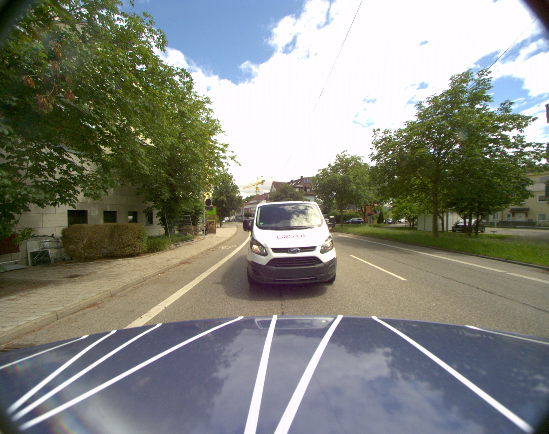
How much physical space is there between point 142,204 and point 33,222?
371 centimetres

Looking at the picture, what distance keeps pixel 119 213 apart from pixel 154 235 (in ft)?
11.5

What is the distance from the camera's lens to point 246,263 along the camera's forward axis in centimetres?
403

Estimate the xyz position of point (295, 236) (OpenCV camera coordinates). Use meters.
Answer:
(0.42, 0.36, 4.05)

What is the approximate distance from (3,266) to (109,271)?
2.93m

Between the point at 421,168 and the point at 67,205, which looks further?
the point at 421,168

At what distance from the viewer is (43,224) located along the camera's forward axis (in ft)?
23.2

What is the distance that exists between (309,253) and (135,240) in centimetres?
788

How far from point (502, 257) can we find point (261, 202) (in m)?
68.9

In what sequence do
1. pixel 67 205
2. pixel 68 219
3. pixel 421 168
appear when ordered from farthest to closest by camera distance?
pixel 421 168 → pixel 68 219 → pixel 67 205

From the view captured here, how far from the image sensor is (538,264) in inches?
246

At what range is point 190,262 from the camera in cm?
807

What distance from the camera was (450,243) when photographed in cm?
992

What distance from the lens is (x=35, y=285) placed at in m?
5.21

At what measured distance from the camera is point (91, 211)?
881 centimetres

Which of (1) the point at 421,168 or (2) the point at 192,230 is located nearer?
(1) the point at 421,168

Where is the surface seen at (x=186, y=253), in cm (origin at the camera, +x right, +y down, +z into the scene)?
(-460, 178, 991)

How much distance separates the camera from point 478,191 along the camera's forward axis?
30.7ft

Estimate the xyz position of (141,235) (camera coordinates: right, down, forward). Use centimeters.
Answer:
(-578, 70, 829)

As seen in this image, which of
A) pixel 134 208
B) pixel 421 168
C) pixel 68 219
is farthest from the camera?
pixel 134 208

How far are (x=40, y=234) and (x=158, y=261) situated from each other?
156 inches

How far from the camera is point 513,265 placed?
649cm
